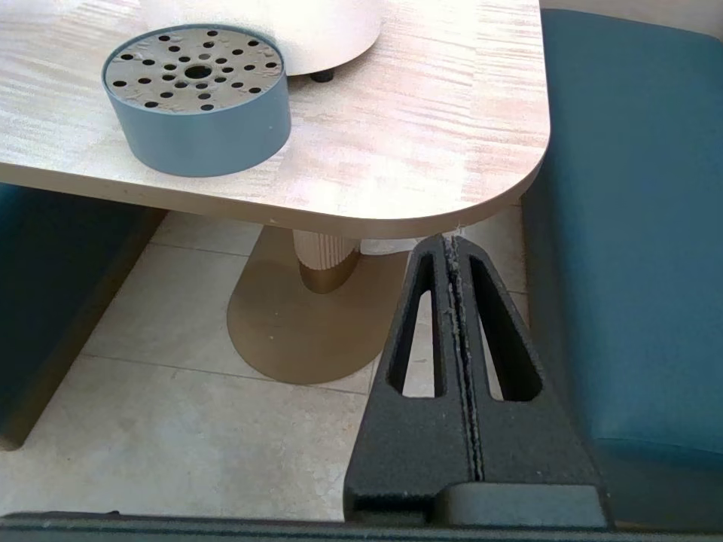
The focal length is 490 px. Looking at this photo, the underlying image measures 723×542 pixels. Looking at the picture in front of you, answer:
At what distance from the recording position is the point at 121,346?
109.8cm

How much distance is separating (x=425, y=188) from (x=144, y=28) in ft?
1.086

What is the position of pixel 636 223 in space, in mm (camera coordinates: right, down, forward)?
(458, -80, 768)

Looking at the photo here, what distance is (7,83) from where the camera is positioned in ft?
1.364

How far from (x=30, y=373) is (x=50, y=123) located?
0.713 m

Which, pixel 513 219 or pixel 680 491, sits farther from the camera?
pixel 513 219

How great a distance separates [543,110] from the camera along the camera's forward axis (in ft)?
1.368

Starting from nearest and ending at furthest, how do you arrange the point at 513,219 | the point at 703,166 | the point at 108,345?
1. the point at 703,166
2. the point at 108,345
3. the point at 513,219

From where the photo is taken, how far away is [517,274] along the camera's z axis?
1.216 metres

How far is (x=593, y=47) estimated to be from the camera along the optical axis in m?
1.148

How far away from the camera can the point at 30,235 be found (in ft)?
2.822

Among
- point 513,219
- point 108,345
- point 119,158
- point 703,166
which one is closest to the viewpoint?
point 119,158

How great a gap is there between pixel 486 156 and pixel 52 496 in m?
0.984

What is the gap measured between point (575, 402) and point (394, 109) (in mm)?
460

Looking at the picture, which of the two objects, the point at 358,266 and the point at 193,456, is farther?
the point at 358,266

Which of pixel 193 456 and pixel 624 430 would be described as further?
pixel 193 456

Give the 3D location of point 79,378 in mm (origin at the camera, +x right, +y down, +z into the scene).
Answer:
(-584, 224, 1054)

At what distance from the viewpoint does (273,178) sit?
34.8cm

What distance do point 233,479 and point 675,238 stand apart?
88.7cm

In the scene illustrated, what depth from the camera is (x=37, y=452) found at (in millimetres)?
965

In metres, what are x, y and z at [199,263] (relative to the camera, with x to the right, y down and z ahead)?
(-0.400, -0.020, 1.248)

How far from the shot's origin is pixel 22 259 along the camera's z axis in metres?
0.850

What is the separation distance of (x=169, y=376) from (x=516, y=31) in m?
0.919
